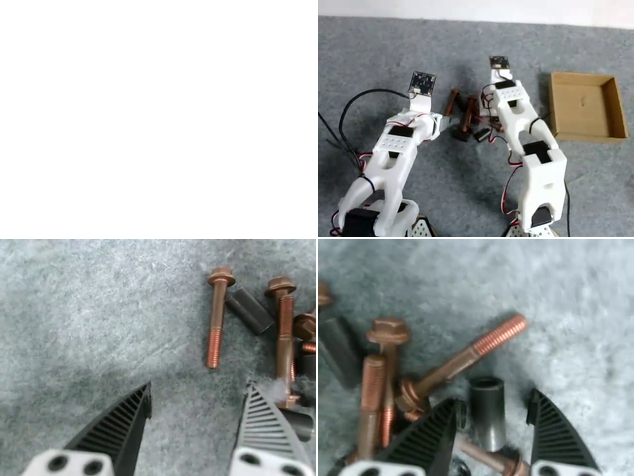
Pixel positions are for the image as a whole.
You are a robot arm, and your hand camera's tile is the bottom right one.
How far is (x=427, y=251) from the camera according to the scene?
0.358 feet

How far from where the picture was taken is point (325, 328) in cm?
10.8

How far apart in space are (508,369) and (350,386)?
8.7cm

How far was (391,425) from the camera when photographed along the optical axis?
0.424ft

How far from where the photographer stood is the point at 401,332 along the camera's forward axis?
0.375 feet

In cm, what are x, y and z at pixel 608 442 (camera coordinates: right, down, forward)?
(7.8, 5.2, 13.6)

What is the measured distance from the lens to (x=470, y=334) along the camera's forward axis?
120mm

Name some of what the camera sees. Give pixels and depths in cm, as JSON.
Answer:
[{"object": "dark sleeve", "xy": [488, 412], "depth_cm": 11.2}, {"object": "slanted bolt", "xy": [466, 357], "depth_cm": 11.7}]

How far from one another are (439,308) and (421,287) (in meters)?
0.01

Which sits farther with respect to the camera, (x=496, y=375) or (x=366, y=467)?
(x=496, y=375)

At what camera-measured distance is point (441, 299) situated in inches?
4.54

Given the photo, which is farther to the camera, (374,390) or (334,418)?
(334,418)

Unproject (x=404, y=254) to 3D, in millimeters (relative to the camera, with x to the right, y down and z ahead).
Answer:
(-38, -51, 110)

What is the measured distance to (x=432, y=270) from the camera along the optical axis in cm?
11.2

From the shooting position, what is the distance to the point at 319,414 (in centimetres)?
13.6

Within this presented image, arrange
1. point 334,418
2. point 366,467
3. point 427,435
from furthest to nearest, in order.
point 334,418, point 427,435, point 366,467

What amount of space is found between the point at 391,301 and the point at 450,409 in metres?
0.06
